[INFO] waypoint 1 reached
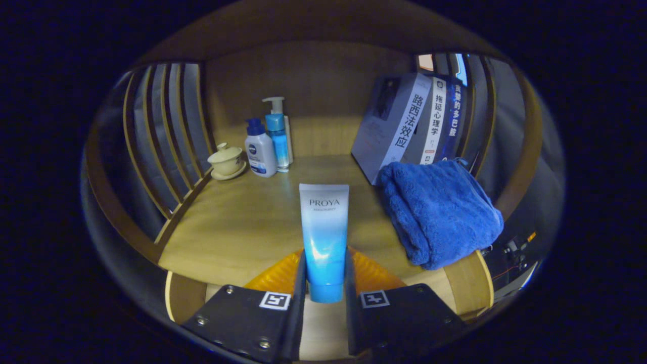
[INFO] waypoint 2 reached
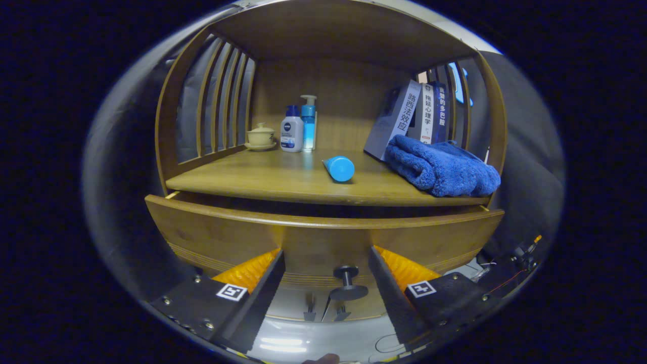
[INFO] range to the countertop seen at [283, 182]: 200 millimetres
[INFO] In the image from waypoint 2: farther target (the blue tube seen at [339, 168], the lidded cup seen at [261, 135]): the lidded cup
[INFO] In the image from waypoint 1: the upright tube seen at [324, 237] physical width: 34 millimetres
